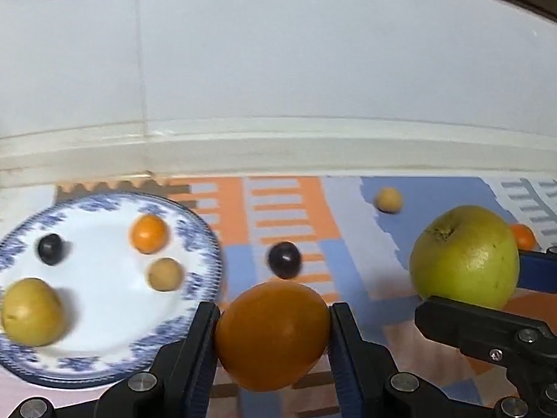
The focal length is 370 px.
Grasp planning: width of the small orange seen at <150, 234>? [mm]

The small orange seen at <150, 234>: about 34 mm.

Depth reading at the small orange seen at <150, 234>? [mm]

Somewhere near 303 mm.

In three-dimensional space, how far apart are the small yellow fruit seen at <163, 275> and the small orange seen at <150, 234>? [mm]

Roughly 48 mm.

